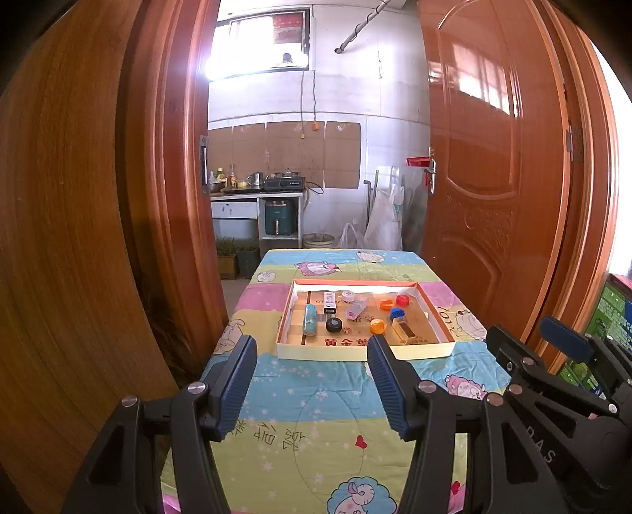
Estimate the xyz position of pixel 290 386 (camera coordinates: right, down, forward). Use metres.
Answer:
(-0.034, 0.159, 0.323)

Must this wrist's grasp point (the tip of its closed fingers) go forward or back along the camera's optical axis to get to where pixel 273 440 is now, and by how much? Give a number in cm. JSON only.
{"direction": "forward", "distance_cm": 11.0}

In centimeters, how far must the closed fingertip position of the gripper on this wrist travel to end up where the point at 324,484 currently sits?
19.9

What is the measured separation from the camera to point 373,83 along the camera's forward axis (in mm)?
1756

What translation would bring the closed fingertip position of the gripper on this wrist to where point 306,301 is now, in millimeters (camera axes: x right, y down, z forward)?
(-16, 22, 404)

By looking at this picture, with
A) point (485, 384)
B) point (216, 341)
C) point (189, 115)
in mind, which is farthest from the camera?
point (216, 341)

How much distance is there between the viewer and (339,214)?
2.27 meters

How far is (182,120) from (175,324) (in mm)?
300

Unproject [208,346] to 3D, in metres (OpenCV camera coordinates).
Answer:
(-0.184, 0.123, 0.384)

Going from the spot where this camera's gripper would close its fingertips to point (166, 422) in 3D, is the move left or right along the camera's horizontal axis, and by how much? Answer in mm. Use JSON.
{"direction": "left", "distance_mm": 50}

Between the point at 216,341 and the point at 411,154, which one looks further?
the point at 411,154

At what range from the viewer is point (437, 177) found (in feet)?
3.37

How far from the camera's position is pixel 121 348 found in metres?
0.18

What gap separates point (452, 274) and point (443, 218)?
0.911 ft

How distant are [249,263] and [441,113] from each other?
181.2 cm

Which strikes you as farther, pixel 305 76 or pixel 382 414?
pixel 305 76

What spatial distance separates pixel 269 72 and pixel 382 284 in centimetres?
235.9

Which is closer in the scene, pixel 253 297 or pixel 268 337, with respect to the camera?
pixel 268 337

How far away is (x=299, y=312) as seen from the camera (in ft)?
1.61

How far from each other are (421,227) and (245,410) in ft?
5.73

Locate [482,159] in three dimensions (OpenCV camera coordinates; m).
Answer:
(0.622, -0.429, 0.658)

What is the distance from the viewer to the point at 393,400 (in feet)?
0.26

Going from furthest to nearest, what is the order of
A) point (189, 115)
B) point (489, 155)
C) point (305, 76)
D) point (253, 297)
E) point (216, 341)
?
point (305, 76), point (489, 155), point (253, 297), point (216, 341), point (189, 115)

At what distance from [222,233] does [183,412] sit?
231.1cm

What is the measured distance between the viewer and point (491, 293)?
0.69 metres

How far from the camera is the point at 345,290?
1.866 ft

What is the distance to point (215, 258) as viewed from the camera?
0.41 metres
